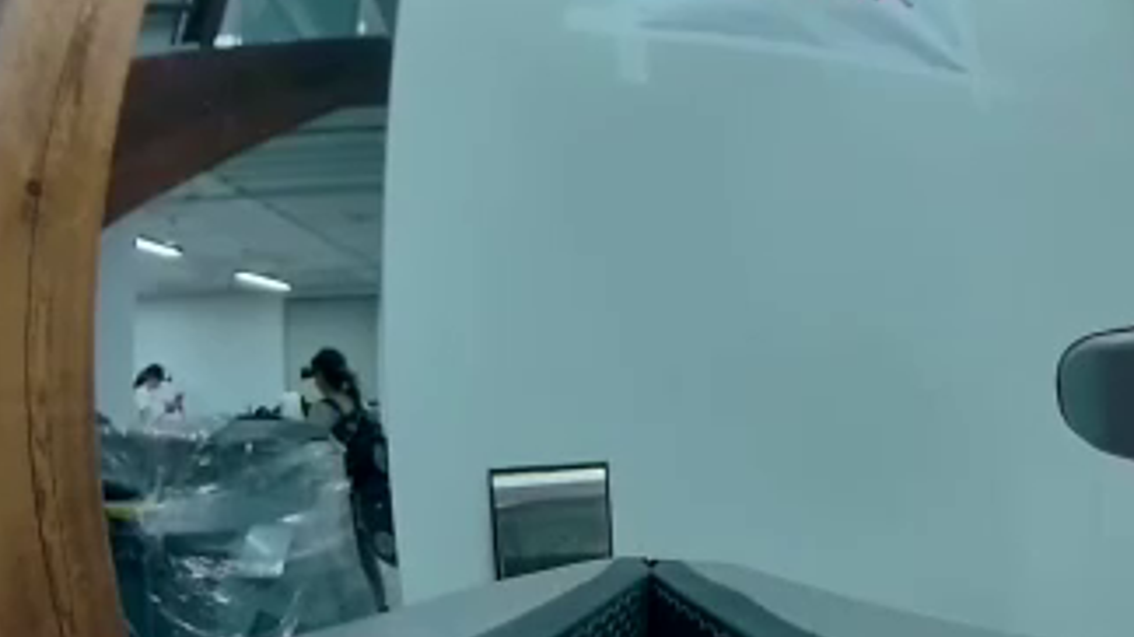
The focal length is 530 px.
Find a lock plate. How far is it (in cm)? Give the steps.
Location: (551, 519)
Edge pixels: (492, 523), (611, 517)
Apparent size = sqrt((611 - 492)^2 + (523 - 517)^2) = 119 px
Actual size: about 6.7 cm
Depth = focal length * actual size / apparent size = 530 * 6.7 / 119 = 29.8 cm
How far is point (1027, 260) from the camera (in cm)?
37.5
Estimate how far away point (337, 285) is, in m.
3.171
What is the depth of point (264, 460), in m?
0.801
